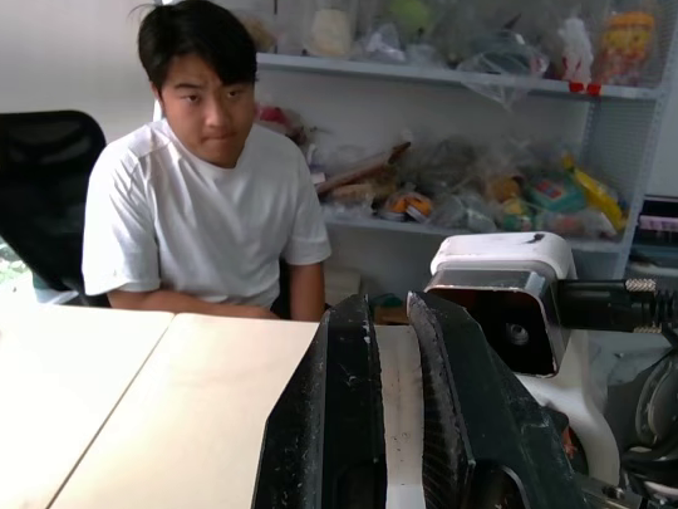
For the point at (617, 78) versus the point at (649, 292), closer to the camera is the point at (649, 292).
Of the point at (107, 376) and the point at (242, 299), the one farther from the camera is the point at (242, 299).
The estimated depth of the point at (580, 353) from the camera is 6.7 inches.
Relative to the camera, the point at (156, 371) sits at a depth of 21.6 inches.
